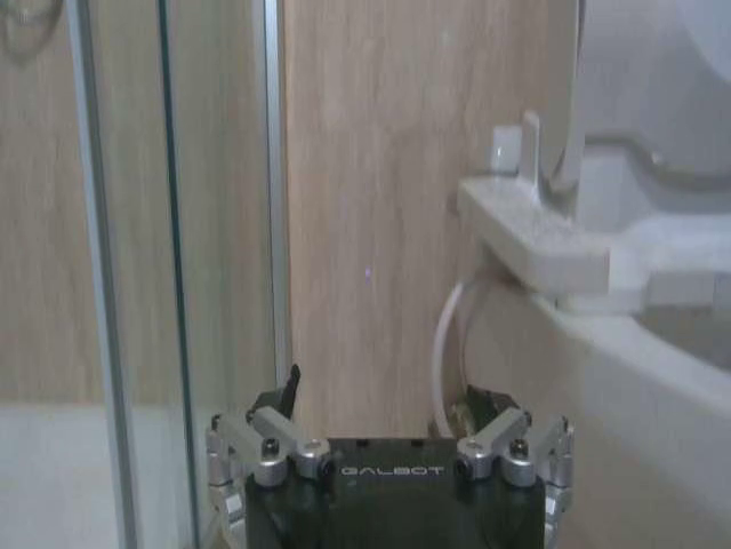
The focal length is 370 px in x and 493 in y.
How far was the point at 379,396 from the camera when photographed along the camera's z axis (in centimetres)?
68.7

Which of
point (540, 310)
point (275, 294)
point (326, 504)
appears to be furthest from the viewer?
point (275, 294)

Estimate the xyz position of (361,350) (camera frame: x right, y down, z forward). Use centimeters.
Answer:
(-1.2, 9.7, 67.3)

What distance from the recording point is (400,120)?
70.8 cm

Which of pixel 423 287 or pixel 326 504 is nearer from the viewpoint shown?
pixel 326 504

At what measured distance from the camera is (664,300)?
0.41 meters

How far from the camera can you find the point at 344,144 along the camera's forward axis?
707 millimetres

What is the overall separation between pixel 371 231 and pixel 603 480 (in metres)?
0.45

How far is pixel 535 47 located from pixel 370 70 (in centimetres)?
32.1

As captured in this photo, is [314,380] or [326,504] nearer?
[326,504]

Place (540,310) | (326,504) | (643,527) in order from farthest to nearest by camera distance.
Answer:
(540,310) > (643,527) > (326,504)

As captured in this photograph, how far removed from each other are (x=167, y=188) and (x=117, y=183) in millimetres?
65

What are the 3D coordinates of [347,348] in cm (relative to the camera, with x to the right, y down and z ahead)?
(-3.7, 9.4, 67.4)

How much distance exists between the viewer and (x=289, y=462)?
12.3 cm

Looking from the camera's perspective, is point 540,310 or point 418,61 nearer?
point 540,310

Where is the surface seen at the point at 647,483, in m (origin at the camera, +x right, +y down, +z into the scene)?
(0.213, 0.117, 0.280)

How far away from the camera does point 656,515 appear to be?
10.73 inches

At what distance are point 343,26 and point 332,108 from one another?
0.12 m

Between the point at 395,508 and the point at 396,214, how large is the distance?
584mm

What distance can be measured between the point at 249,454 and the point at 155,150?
301 millimetres

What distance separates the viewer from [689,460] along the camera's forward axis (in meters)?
0.26

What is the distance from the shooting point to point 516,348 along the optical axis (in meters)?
0.46

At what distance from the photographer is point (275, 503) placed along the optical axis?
0.11m
